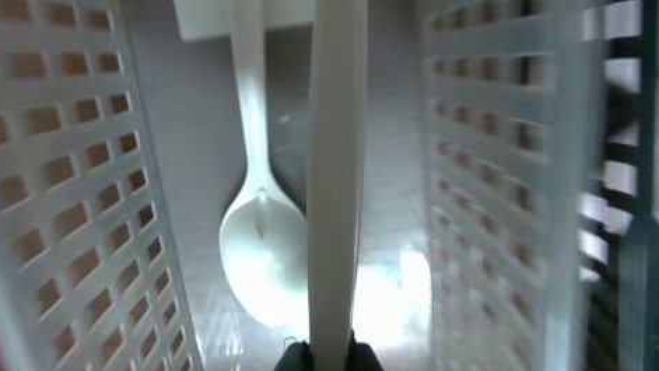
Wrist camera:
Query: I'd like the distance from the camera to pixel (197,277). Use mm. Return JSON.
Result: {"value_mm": 185}
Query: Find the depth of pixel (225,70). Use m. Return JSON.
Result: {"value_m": 0.168}
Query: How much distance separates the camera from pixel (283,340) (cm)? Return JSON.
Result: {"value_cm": 19.5}
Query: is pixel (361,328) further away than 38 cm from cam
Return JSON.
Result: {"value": false}
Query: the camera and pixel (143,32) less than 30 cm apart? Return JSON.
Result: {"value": true}
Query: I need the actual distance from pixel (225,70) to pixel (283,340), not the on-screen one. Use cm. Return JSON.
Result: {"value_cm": 11.4}
